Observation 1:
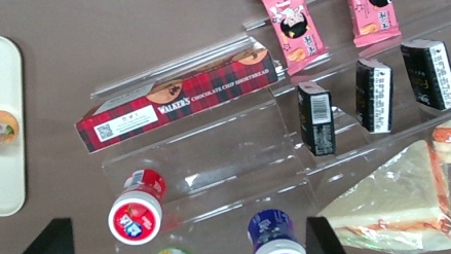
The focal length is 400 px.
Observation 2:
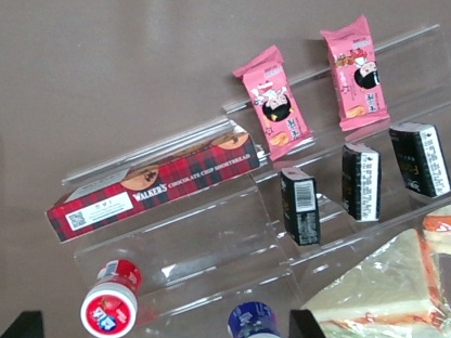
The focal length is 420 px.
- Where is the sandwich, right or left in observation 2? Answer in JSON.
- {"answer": "right"}
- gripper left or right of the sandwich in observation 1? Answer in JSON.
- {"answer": "left"}
